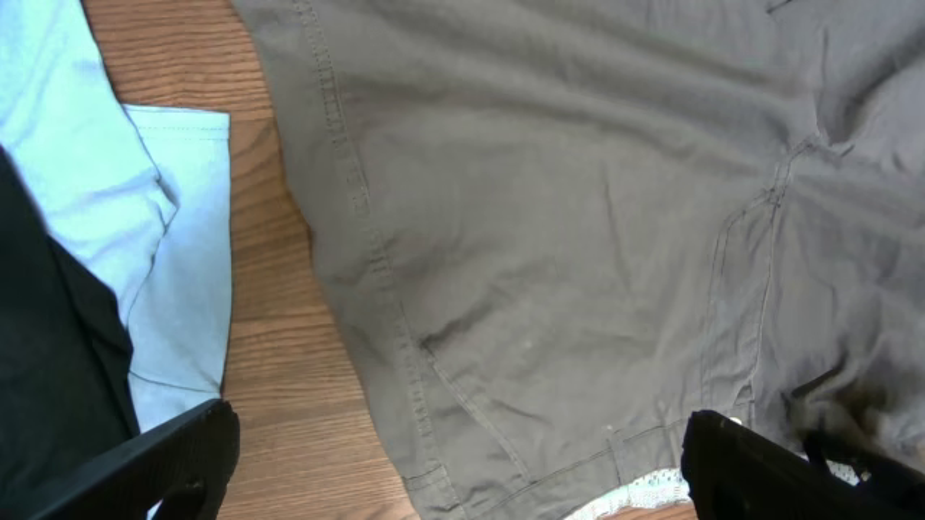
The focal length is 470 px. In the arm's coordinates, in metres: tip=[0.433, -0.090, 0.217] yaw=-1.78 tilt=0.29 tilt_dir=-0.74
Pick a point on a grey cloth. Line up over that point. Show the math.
Grey cloth: at (609, 182)
Going straight down, the gripper lands at: (412, 244)
Gap right in the image ~ 0.134 m
Gap up in the image ~ 0.041 m
Image right, in the arm's axes = (cos(yaw), sin(yaw)) = (cos(-1.78), sin(-1.78)) = (-0.208, -0.978)
Image up, in the arm's axes = (-sin(yaw), cos(yaw)) = (0.978, -0.208)
Move = gap right * image right + gap up * image up = 0.134 * (-0.208, -0.978) + 0.041 * (0.978, -0.208) = (0.012, -0.140) m
Goal = tip + move = (0.433, -0.090) + (0.012, -0.140) = (0.445, -0.230) m
Distance to move = sqrt(0.012**2 + (-0.140)**2) = 0.141 m
Already lined up (within 0.02 m)? 0.141 >= 0.02, so no
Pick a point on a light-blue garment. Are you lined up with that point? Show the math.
Light-blue garment: at (120, 165)
Going straight down, the gripper lands at: (412, 244)
Gap right in the image ~ -0.169 m
Gap up in the image ~ 0.051 m
Image right, in the arm's axes = (cos(yaw), sin(yaw)) = (cos(-1.78), sin(-1.78)) = (-0.208, -0.978)
Image up, in the arm's axes = (-sin(yaw), cos(yaw)) = (0.978, -0.208)
Move = gap right * image right + gap up * image up = -0.169 * (-0.208, -0.978) + 0.051 * (0.978, -0.208) = (0.085, 0.155) m
Goal = tip + move = (0.433, -0.090) + (0.085, 0.155) = (0.518, 0.065) m
Distance to move = sqrt(0.085**2 + 0.155**2) = 0.177 m
Lined up (within 0.02 m)? 0.177 >= 0.02, so no
